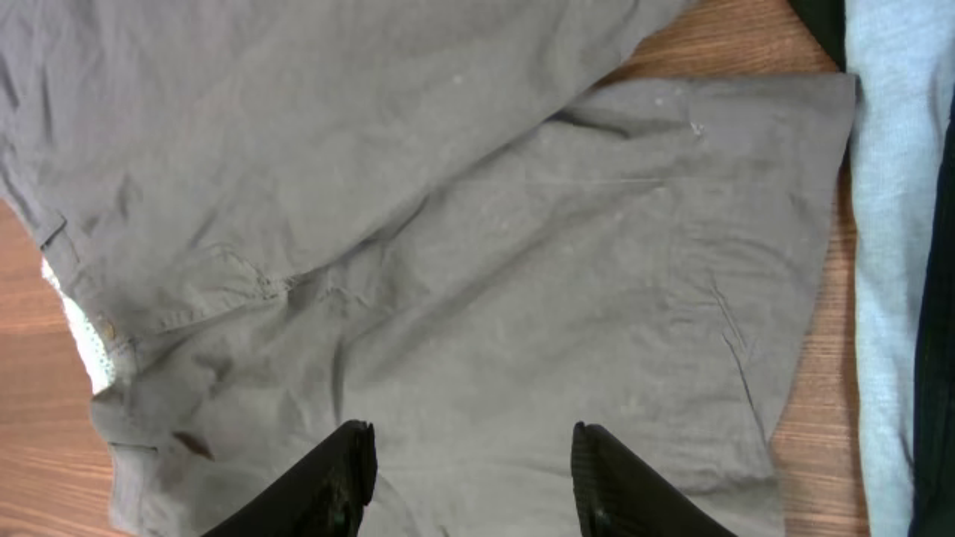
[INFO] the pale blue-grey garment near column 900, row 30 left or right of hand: Right
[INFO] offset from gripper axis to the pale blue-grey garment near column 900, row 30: 152 millimetres right / 77 millimetres up
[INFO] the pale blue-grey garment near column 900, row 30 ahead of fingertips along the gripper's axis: 121 millimetres
